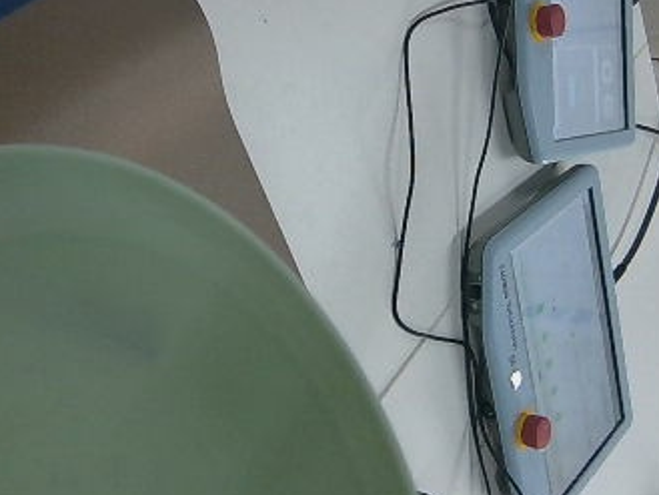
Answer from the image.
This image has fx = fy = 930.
In this image, the depth of the spot at pixel [211, 457] is roughly 19.9 centimetres.
Relative to the camera, the spot at pixel [87, 341] sits at a depth of 21.0 centimetres.
The spot at pixel [49, 53] is at a depth of 36.0 centimetres.
From the spot at pixel [87, 341] to the spot at pixel [49, 53] it is 18.7 centimetres.
Of the spot at pixel [29, 371] and the spot at pixel [653, 221], the more distant from the viewpoint is the spot at pixel [653, 221].
The distance between the lens and the spot at pixel [487, 13] is 79.2 centimetres.
The picture puts the spot at pixel [453, 145] at a depth of 76.8 centimetres.
